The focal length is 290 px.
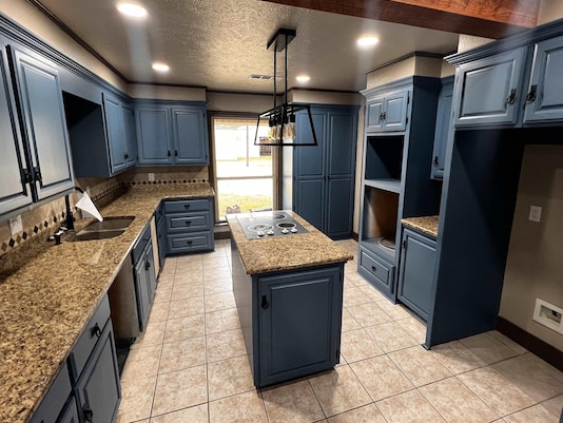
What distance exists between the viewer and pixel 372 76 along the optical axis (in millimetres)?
3158

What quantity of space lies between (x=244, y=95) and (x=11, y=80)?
343 centimetres

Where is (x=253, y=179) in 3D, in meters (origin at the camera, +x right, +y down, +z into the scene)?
(-0.46, -0.56, 5.02)

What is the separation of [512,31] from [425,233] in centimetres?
153

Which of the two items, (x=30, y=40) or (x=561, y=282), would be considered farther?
(x=561, y=282)

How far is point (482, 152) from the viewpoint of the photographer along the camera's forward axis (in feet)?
6.79

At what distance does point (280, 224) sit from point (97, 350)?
151 cm

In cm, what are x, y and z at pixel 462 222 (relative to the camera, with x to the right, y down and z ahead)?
(140, 8, 216)

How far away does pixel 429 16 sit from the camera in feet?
4.39

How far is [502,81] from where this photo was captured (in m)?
1.61

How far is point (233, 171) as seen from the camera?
4941mm

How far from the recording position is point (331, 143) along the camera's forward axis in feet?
14.3

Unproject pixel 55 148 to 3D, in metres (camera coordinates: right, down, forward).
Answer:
(-1.40, -0.40, 1.88)

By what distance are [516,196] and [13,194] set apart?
3.29 meters

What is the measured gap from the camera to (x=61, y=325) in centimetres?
126

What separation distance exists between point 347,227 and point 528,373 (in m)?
2.98

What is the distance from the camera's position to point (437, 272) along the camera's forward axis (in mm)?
2232

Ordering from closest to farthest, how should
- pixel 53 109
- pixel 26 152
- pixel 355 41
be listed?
pixel 26 152 < pixel 53 109 < pixel 355 41

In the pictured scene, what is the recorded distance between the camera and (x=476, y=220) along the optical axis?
2194 mm

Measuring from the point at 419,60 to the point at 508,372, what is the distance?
8.62ft

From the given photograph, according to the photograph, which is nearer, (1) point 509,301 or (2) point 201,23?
(2) point 201,23

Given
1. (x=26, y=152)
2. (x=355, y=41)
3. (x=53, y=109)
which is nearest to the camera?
(x=26, y=152)

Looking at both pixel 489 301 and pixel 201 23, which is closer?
pixel 201 23
